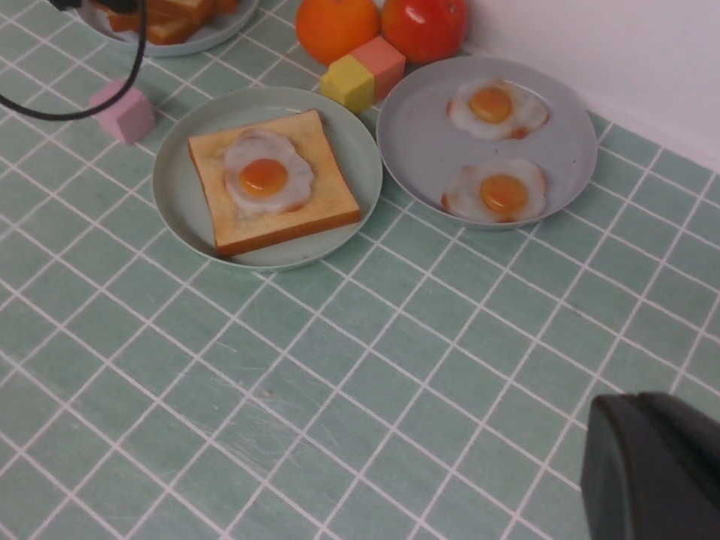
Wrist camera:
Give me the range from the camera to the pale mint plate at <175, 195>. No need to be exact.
58 centimetres.
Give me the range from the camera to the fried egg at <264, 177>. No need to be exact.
56 centimetres.
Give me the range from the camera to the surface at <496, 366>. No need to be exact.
50 centimetres.
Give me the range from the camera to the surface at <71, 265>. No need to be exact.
55 centimetres.
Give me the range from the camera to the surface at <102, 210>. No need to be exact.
57 centimetres.
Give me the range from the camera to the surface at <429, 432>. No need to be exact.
48 centimetres.
